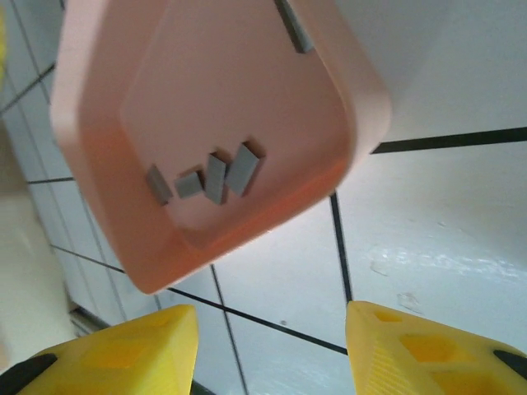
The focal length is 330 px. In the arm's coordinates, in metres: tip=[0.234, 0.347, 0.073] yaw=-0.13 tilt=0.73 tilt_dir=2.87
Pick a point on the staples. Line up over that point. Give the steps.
Staples: at (215, 179)
Spot straight below the gripper: (365, 243)
Gap right in the image ≈ -0.086 m
Gap up in the image ≈ 0.013 m
Image right, in the arm's axes = (cos(yaw), sin(yaw)) = (cos(-0.13), sin(-0.13)) = (0.992, -0.130)
Image up, in the arm's axes = (-sin(yaw), cos(yaw)) = (0.130, 0.992)
Move = gap right × image right + gap up × image up = -0.086 × (0.992, -0.130) + 0.013 × (0.130, 0.992) = (-0.084, 0.024) m
Goal = tip + move = (0.234, 0.347) + (-0.084, 0.024) = (0.150, 0.371) m
Length of the move = √((-0.084)² + 0.024²) = 0.087 m
Lined up already (within 0.02 m)? 0.087 ≥ 0.02, so no
